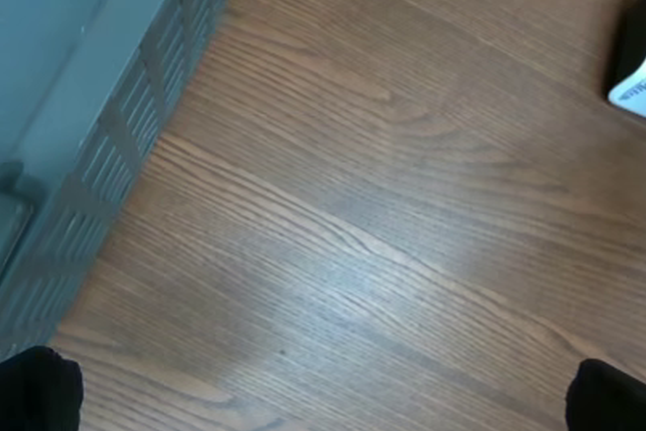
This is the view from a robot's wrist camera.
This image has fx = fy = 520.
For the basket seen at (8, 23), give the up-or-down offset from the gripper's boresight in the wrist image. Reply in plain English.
16 millimetres up in the wrist view.
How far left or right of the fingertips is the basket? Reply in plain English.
Approximately 243 millimetres left.
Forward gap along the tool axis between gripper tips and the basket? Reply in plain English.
Approximately 350 millimetres.
